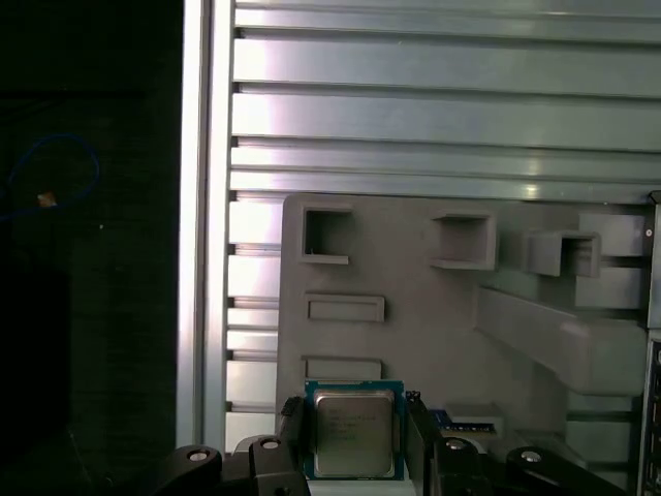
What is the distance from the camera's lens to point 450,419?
0.29 metres

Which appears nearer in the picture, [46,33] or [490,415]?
[490,415]

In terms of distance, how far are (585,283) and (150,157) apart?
1108mm

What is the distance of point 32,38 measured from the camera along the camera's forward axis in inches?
43.53

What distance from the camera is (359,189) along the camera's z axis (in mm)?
303

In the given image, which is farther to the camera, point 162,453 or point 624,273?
point 162,453

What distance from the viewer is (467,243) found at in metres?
0.29

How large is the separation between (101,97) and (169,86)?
7.64 inches

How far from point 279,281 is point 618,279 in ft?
0.84

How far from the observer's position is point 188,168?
0.30 m

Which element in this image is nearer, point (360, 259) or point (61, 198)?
point (360, 259)

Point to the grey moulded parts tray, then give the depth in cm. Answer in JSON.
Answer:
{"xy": [413, 300], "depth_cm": 29.8}

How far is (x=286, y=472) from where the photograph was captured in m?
0.09

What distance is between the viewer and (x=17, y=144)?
1.12 metres

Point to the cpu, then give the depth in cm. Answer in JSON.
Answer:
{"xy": [353, 432], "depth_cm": 14.9}

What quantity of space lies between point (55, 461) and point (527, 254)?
4.614 ft

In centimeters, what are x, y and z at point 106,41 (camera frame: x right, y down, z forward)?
(-61.4, -57.9, 110.7)

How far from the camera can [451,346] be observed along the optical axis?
300mm

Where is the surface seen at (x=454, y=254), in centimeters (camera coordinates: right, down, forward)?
(9.0, 0.1, 29.6)
